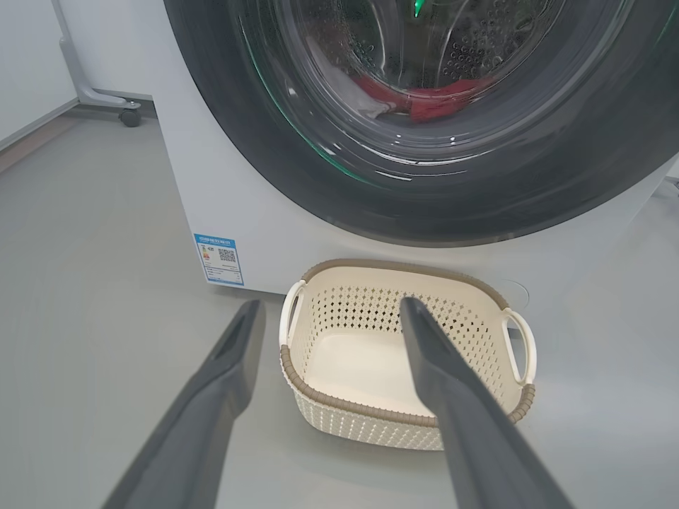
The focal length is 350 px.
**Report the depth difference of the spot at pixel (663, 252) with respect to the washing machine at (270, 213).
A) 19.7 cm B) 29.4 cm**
B)

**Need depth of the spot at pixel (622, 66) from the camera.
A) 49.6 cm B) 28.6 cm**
B)

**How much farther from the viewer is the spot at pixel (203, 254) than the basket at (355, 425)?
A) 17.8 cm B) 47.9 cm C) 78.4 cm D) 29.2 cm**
A)

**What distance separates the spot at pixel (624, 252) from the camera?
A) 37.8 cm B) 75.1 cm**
B)

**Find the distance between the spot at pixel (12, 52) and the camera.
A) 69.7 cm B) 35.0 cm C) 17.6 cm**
A)

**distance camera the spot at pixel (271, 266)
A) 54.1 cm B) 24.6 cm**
A)

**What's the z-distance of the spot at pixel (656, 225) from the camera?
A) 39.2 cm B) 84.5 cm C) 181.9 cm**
B)

